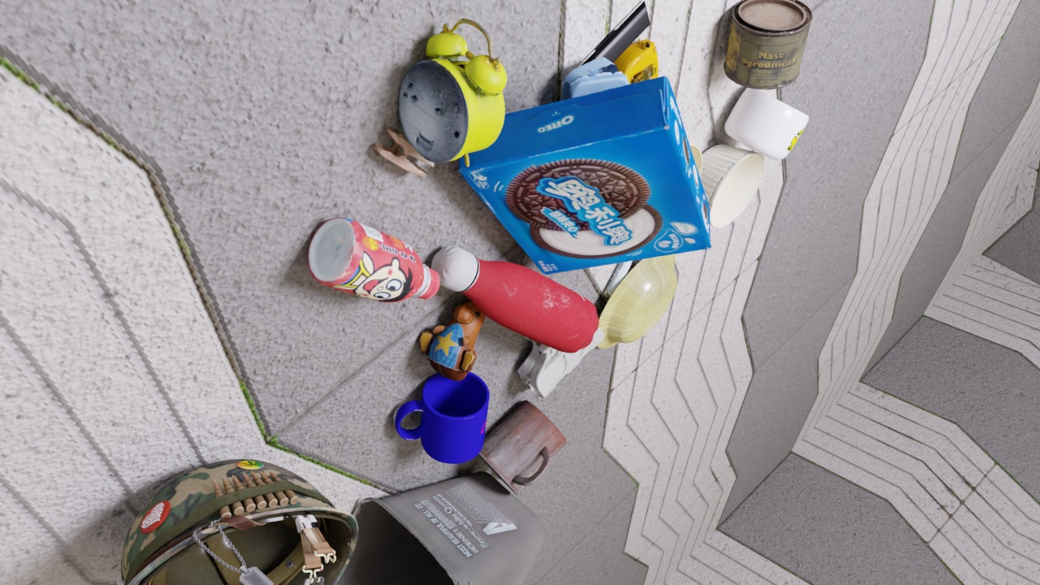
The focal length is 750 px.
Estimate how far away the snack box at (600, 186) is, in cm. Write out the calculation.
Opposite edges: (469, 187), (686, 136)
Actual span: about 22.3 cm
Apparent span = sqrt((686 - 469)^2 + (187 - 136)^2) = 223 px
Distance = focal length * actual span / apparent span = 750 * 22.3 / 223 = 75.0 cm
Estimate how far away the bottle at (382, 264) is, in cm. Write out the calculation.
Opposite edges: (310, 241), (440, 285)
Actual span: about 12.7 cm
Apparent span = sqrt((440 - 310)^2 + (285 - 241)^2) = 137 px
Distance = focal length * actual span / apparent span = 750 * 12.7 / 137 = 69.5 cm
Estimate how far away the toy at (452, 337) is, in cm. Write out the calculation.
Opposite edges: (428, 358), (484, 317)
Actual span: about 8.1 cm
Apparent span = sqrt((484 - 428)^2 + (358 - 317)^2) = 69 px
Distance = focal length * actual span / apparent span = 750 * 8.1 / 69 = 88.0 cm
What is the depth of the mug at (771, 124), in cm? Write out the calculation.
Opposite edges: (735, 103), (797, 140)
Actual span: about 9.7 cm
Apparent span = sqrt((797 - 735)^2 + (140 - 103)^2) = 72 px
Distance = focal length * actual span / apparent span = 750 * 9.7 / 72 = 101.0 cm
